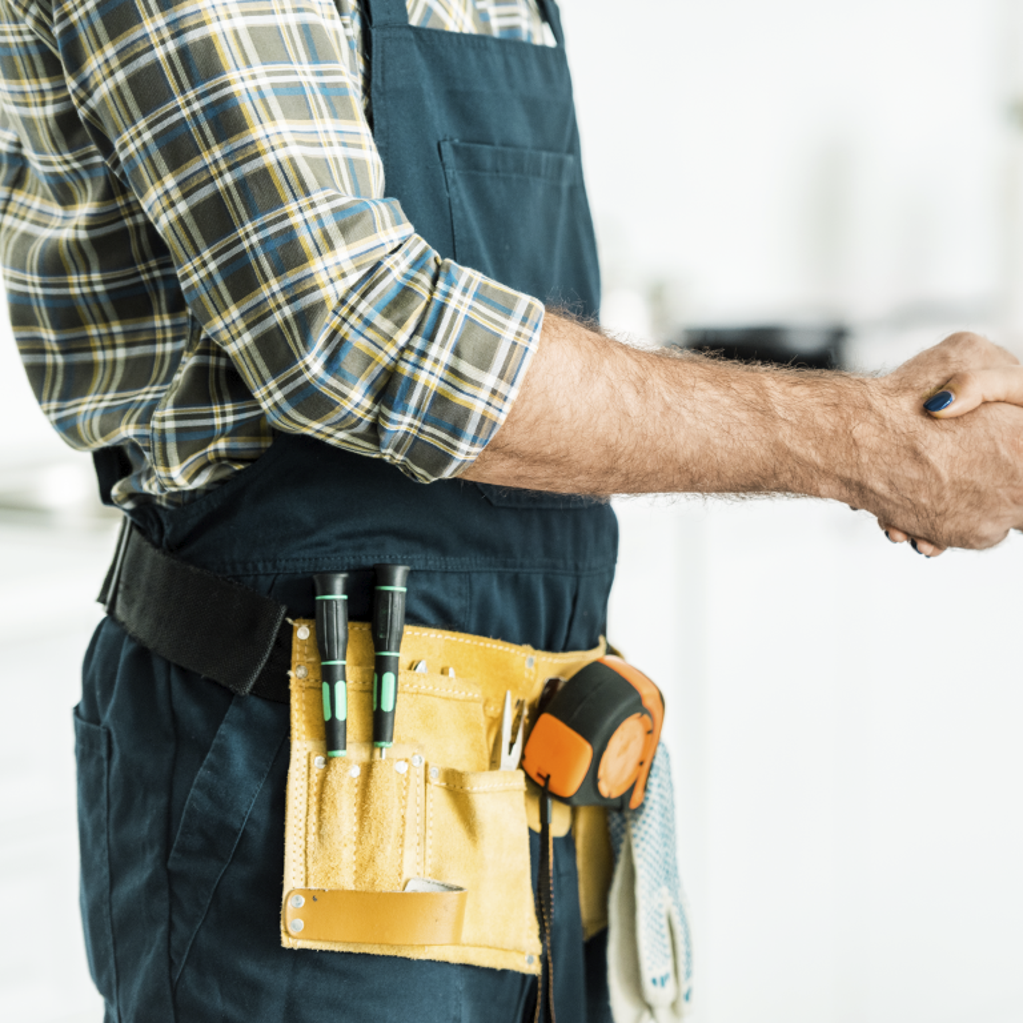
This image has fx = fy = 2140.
<question>The tan leather tool pouch — how wide is it in reality?
a) 0.2 feet
b) 0.3 feet
c) 0.6 feet
d) 0.4 feet</question>
<answer>c</answer>
<question>Say how far the tan leather tool pouch at (421, 809) is from the screwdriver at (386, 649). In feet, please.</question>
<answer>0.3 feet</answer>
<question>Find the distance between the orange tape measure and the camera.
a) 4.2 feet
b) 2.0 feet</question>
<answer>a</answer>
<question>Is the orange tape measure small enough across to fit a 0.1 feet opening?
a) No
b) Yes</question>
<answer>a</answer>
